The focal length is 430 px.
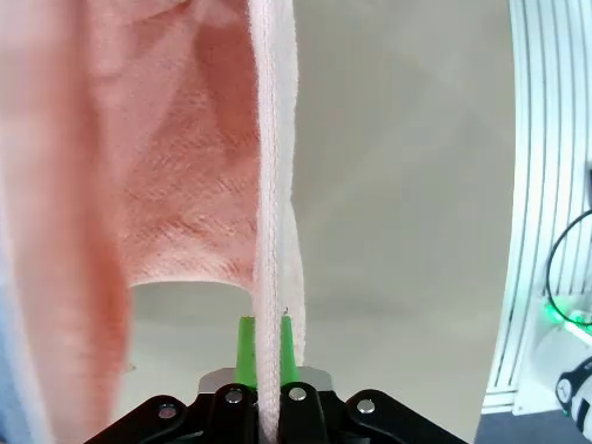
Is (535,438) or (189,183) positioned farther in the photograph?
(535,438)

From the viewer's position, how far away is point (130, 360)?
20.76 inches

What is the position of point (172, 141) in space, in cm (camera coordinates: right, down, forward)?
(-14.0, -9.2, 46.3)

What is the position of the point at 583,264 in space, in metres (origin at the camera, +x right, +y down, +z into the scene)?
(0.507, 0.073, 0.629)

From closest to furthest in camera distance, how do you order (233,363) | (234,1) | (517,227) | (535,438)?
(234,1) < (233,363) < (517,227) < (535,438)

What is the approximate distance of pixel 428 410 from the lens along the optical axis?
52.8 cm

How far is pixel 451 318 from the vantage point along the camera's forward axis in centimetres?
50.1

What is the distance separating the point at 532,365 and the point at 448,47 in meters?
0.56

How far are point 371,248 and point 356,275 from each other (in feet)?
0.12

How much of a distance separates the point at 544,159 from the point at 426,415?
429 mm

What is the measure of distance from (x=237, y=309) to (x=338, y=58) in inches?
12.45

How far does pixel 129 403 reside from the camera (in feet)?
1.79

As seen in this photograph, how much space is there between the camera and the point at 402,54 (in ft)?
1.45

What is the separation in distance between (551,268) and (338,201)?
1.406ft

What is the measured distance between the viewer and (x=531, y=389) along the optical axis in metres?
0.66

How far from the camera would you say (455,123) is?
455mm

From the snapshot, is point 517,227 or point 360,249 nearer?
point 360,249

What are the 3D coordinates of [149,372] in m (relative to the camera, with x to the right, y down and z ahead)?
(-0.197, 0.206, 0.530)

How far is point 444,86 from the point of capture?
0.45 metres

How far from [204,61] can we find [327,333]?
0.35 metres

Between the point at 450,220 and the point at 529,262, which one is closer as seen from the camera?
the point at 450,220

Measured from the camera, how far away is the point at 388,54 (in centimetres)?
44.3

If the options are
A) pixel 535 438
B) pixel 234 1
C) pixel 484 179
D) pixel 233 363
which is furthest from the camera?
pixel 535 438
